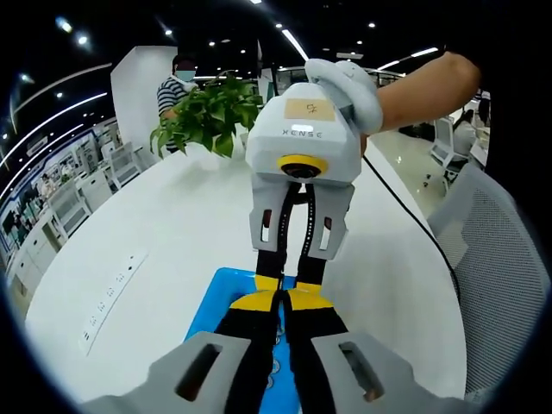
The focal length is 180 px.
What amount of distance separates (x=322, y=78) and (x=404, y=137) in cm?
532.6

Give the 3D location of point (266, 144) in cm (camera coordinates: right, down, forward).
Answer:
(-0.7, -3.2, 8.7)

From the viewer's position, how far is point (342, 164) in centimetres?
9.3

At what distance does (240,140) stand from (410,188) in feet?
6.930

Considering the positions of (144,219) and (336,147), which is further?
(144,219)

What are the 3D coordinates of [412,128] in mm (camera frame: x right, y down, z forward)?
(3635, -2187, 3687)

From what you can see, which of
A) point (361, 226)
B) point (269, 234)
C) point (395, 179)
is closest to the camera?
point (269, 234)

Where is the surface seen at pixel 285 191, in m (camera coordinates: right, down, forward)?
(0.004, -0.014, 0.150)

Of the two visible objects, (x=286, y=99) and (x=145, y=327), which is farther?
(x=145, y=327)

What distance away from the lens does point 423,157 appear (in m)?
2.708

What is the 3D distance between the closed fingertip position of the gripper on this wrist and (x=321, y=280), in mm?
38

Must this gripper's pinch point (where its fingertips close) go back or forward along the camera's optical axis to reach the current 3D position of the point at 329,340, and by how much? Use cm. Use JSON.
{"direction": "back", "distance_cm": 6.2}

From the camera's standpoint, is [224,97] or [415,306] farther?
[224,97]

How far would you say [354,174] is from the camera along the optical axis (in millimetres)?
110

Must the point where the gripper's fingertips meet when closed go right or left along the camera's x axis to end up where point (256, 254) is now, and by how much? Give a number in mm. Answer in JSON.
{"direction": "left", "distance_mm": 42}

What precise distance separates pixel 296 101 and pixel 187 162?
2.736ft

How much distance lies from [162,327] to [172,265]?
0.405ft

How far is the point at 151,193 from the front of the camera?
0.546 m

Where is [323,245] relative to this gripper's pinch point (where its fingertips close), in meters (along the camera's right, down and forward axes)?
(0.030, -0.029, 0.025)

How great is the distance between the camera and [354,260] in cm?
26.0

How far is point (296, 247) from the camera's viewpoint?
11.66 inches

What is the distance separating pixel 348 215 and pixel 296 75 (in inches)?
253.99

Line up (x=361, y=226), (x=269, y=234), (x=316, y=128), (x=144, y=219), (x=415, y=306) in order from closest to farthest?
1. (x=316, y=128)
2. (x=269, y=234)
3. (x=415, y=306)
4. (x=361, y=226)
5. (x=144, y=219)

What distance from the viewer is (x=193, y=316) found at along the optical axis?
7.89 inches

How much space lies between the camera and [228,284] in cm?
21.2

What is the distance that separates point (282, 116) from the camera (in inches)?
3.27

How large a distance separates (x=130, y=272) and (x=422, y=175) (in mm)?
3164
